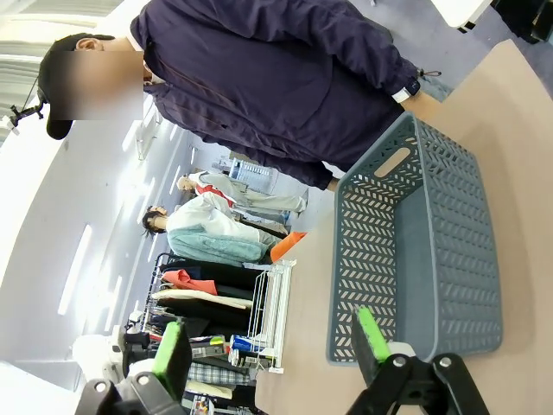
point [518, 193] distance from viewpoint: 28.6 centimeters
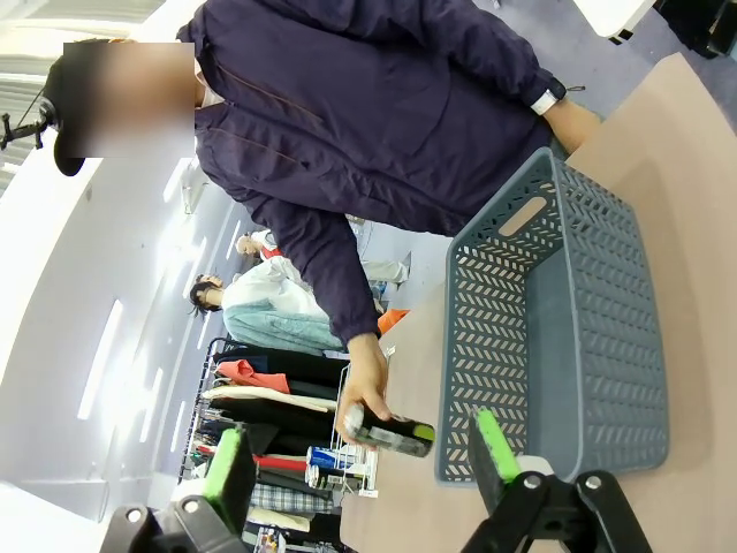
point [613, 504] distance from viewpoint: 7.7 centimeters
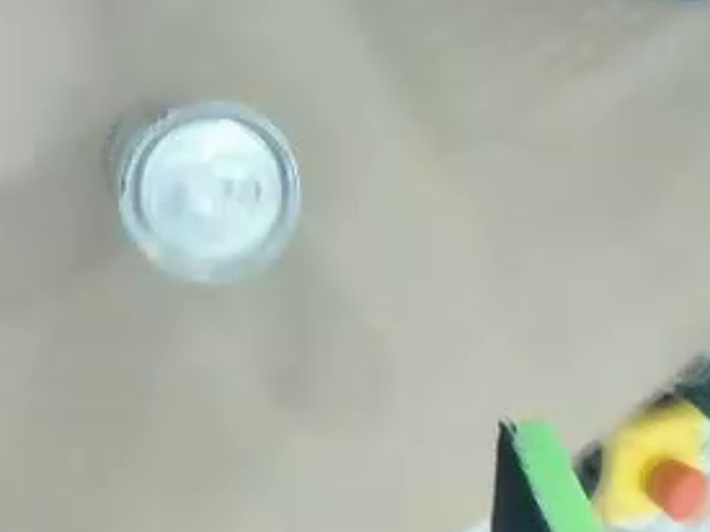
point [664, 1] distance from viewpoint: 47.1 centimeters
